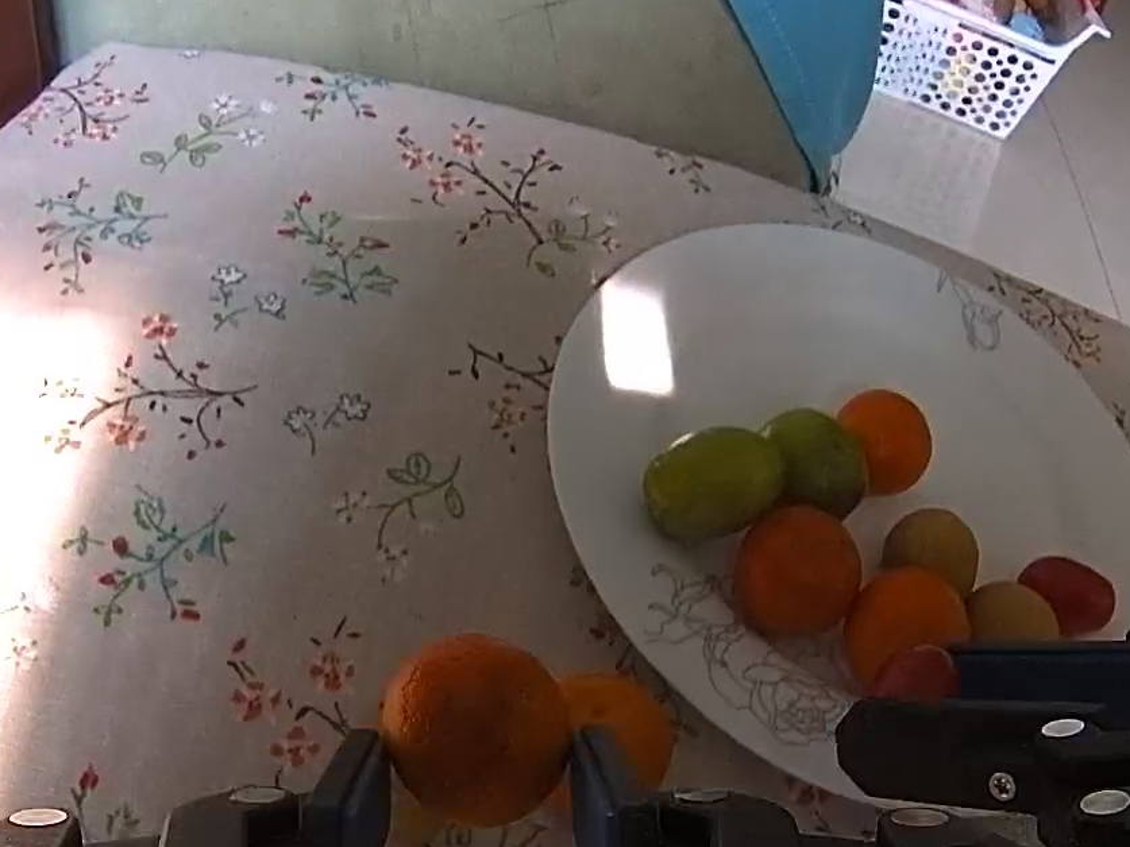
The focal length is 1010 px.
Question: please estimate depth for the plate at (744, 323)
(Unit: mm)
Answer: Roughly 306 millimetres from the viewpoint.

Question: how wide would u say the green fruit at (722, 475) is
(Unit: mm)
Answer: Roughly 26 millimetres.

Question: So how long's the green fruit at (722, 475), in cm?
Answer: Around 3.6 centimetres, longest side.

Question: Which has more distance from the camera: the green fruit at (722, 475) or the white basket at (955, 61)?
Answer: The white basket is the more distant one.

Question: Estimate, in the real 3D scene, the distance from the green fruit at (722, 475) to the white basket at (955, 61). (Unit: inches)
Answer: That's roughly 44.1 inches.

